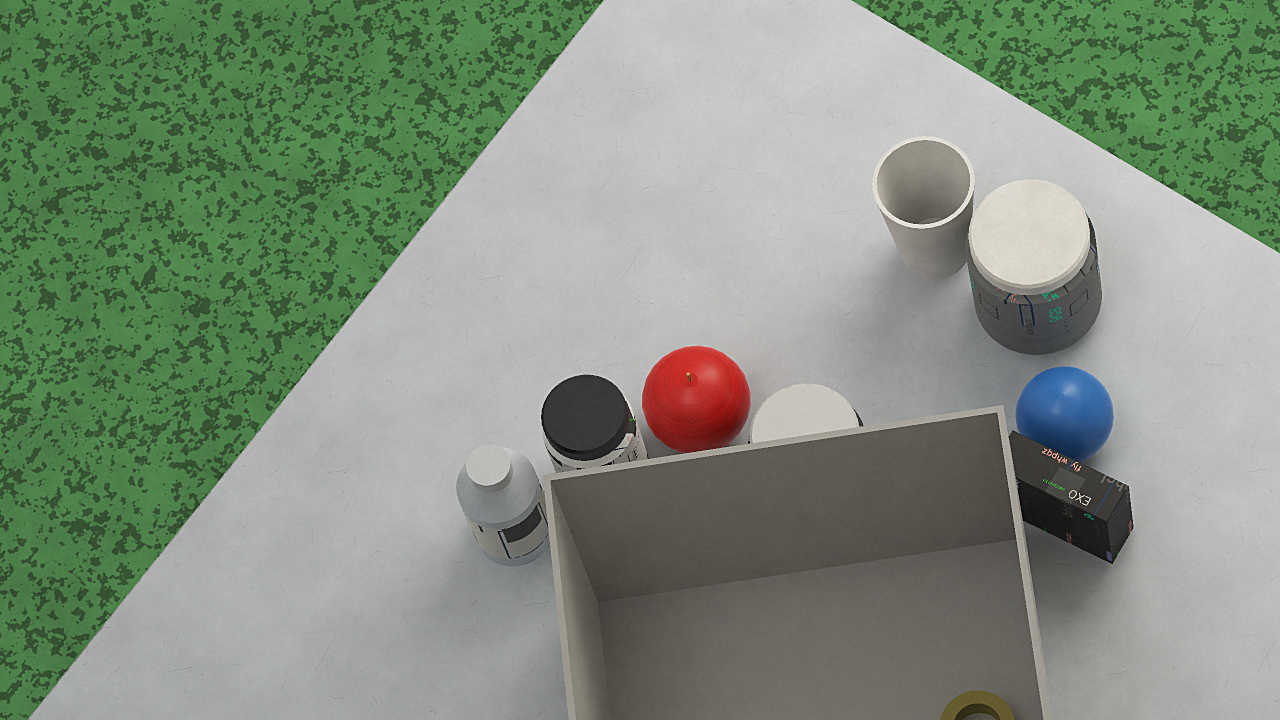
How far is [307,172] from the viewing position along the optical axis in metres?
4.228

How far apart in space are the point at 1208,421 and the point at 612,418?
41.3 centimetres

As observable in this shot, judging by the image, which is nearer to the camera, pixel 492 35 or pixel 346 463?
pixel 346 463

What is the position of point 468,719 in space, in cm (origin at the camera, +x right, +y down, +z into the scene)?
(-11.7, 24.5, 335.1)

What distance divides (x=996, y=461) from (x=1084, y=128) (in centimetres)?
96.8

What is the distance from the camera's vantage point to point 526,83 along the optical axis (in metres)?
4.234

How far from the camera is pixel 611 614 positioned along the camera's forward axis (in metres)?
3.365

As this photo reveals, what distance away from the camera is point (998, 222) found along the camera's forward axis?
3329 millimetres

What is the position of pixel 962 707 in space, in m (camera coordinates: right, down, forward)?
(0.215, 0.232, 3.284)

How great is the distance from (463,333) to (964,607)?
41.5cm

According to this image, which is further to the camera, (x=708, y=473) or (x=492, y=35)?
(x=492, y=35)

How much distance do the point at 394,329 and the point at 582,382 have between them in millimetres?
216

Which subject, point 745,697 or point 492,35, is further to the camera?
point 492,35

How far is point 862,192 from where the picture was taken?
3.474 meters

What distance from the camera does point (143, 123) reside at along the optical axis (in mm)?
4269

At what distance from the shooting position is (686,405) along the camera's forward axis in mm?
3352

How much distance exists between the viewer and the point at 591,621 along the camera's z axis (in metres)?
3.305
